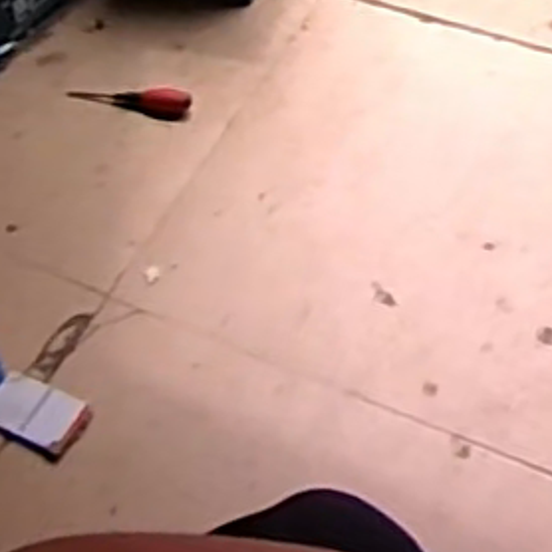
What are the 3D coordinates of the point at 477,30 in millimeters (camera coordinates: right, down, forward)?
(281, -342, 1542)

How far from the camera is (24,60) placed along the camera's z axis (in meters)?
1.521

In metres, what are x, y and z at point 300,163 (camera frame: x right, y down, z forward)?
(0.031, -0.143, 1.408)

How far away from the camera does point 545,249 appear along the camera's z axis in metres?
1.295

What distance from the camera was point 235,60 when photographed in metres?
1.529

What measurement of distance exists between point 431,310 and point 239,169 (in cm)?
31.9

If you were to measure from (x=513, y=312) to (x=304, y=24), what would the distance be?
0.566m

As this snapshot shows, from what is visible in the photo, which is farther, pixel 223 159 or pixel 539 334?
pixel 223 159

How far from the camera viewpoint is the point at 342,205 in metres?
1.361

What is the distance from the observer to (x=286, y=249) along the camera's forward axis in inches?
51.87

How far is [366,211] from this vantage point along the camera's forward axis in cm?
135.1

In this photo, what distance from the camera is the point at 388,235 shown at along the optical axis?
51.97 inches

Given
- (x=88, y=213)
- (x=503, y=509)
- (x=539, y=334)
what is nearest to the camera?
(x=503, y=509)

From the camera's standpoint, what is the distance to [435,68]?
1.496 meters

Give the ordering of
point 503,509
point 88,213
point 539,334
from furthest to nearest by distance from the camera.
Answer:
1. point 88,213
2. point 539,334
3. point 503,509

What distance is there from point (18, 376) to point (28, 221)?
0.250m

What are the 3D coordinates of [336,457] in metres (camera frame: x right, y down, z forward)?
(0.062, 0.186, 1.140)

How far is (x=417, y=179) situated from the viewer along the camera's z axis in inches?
54.16

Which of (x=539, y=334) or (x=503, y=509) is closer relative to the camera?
(x=503, y=509)

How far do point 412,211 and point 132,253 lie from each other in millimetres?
342

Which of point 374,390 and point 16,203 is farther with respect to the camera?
point 16,203

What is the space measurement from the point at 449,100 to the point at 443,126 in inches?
1.99

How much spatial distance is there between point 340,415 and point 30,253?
446 millimetres
